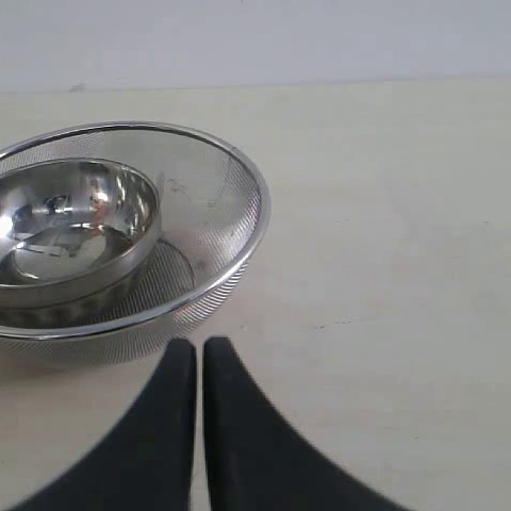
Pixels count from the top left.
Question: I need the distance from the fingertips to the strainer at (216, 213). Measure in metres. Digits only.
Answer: 0.232

